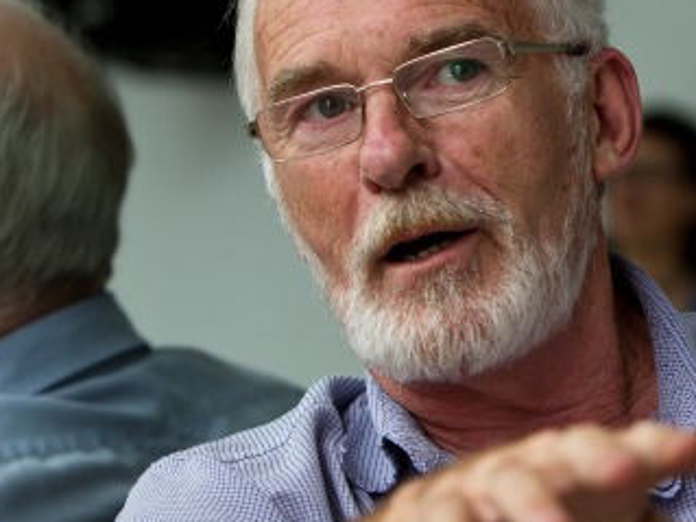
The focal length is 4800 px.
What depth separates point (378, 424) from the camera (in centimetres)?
383

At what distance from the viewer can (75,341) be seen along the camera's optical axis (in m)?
5.30

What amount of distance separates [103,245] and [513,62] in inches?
58.7

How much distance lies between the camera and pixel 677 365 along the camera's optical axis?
3.96m

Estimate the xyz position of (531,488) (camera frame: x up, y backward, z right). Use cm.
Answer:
(-11, -226, 9)

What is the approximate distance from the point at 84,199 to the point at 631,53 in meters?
5.70

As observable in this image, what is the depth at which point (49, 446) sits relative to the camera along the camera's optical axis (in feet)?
16.4

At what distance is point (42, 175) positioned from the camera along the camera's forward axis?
538cm

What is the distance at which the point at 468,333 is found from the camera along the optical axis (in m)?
3.81

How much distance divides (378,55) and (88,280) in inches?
63.3

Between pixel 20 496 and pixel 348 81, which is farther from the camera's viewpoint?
pixel 20 496

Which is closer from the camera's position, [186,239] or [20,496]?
[20,496]

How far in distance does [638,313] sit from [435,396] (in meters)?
0.36

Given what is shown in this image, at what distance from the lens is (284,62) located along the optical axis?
3997mm

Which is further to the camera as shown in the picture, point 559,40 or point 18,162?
point 18,162

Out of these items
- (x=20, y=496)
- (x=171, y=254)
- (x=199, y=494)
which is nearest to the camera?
(x=199, y=494)

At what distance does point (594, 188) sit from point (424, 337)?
474 mm

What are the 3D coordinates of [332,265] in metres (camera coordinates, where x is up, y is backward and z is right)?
(0.00, -3.95, -0.01)

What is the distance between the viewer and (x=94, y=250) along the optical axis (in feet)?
17.9

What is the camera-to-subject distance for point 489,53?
13.1ft

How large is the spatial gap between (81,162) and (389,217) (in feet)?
5.40

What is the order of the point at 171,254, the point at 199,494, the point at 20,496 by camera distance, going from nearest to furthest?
the point at 199,494
the point at 20,496
the point at 171,254

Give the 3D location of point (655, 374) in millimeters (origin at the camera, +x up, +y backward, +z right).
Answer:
(-96, -4068, 261)
